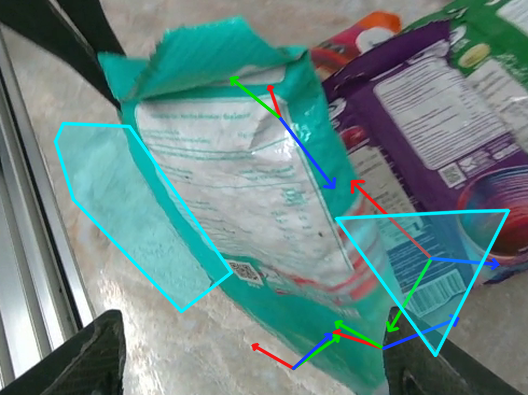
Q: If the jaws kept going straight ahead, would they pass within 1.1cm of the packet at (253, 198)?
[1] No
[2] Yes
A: 1
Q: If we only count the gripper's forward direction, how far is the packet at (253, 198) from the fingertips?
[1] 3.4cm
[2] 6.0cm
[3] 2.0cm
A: 3
